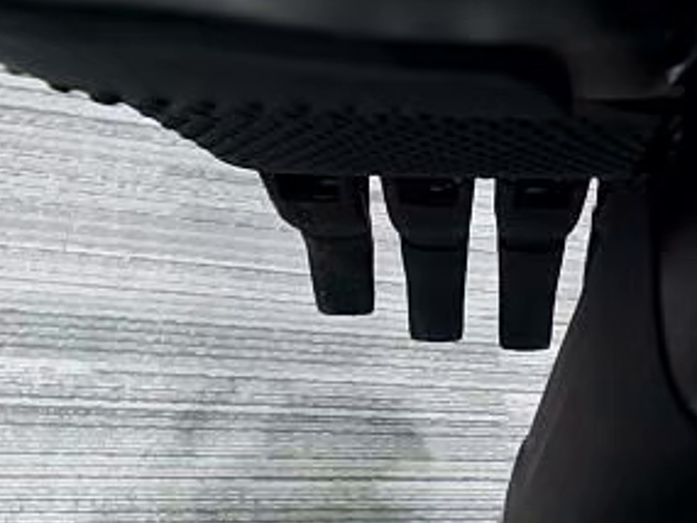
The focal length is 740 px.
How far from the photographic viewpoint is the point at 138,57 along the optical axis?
0.064 meters

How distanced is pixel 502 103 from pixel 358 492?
0.503 metres

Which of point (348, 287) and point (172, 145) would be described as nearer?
point (348, 287)

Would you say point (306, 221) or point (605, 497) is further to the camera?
point (306, 221)

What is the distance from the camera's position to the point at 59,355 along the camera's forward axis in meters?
0.549

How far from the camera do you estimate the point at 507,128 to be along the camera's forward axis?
0.070m

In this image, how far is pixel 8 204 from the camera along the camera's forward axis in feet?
1.871

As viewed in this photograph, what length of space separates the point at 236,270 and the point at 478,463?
0.228 meters

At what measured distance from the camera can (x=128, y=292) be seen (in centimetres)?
55.9

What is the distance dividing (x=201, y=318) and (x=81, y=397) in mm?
91

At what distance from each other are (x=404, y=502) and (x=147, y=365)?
0.667ft

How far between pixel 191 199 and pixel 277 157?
49.9 cm

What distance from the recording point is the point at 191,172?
0.581 metres

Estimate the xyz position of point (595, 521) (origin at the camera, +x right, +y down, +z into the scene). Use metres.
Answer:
(0.020, 0.022, 0.057)

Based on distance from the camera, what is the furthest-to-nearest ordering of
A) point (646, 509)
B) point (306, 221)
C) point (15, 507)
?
point (15, 507)
point (306, 221)
point (646, 509)

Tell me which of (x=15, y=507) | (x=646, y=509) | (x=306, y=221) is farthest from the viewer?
(x=15, y=507)

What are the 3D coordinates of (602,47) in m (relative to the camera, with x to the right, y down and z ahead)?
(0.019, -0.016, 0.054)

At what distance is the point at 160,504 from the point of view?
1.731 ft

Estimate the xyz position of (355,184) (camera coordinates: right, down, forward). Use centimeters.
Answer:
(0.2, -1.3, 13.0)

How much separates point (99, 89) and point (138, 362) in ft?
1.638

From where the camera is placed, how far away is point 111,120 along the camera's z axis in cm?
58.6

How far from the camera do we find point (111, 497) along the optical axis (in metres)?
0.528

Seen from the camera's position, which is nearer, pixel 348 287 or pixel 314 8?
pixel 314 8
